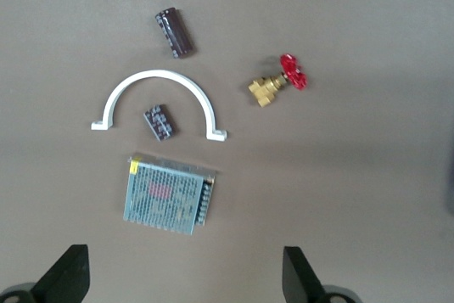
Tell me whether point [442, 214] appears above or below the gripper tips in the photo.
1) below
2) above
2
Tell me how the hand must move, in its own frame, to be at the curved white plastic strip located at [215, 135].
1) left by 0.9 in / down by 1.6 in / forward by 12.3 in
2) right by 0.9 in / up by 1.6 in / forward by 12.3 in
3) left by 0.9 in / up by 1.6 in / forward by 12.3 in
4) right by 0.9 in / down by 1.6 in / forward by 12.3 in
2
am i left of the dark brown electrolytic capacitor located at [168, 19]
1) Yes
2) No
2
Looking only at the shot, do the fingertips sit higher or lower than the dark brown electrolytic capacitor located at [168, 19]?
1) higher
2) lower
2
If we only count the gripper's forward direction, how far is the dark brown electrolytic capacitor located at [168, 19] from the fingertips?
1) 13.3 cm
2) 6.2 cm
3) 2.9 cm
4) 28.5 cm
4
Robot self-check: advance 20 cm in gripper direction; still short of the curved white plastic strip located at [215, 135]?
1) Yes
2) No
1
